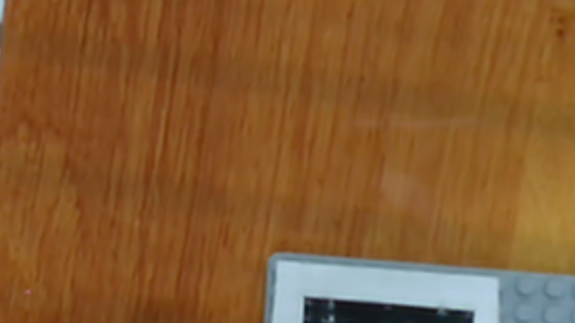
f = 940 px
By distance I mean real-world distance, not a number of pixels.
(1) Give me the direct distance from the spot at pixel (309,236) to the spot at pixel (192,251). No need to be exact. Reply in plain English.
Solution: approx 4cm
(2) Give me the depth of the spot at pixel (161,234). No need to be exact. Reply in plain English.
Solution: 29cm from the camera.
(3) please estimate depth for the spot at pixel (186,88)
No need to be exact. Reply in plain English.
Solution: About 29cm.
(4) Say the depth of the spot at pixel (551,26). No need to be exact. Reply in plain English.
Solution: The depth is 28cm.
(5) Please report the distance between the lens and the spot at pixel (309,236). No need to be exact. Reply in plain English.
Solution: About 29cm.
(6) Say the depth of the spot at pixel (192,251). No need to be exact. Reply in plain English.
Solution: It's about 29cm away.
(7) Let me know the depth of the spot at pixel (217,284). No need to be exact. Reply in plain English.
Solution: Looks like 29cm.
(8) The spot at pixel (186,88) from the spot at pixel (161,234), distance? No need to be exact. Reply in plain English.
Solution: 5cm or so.
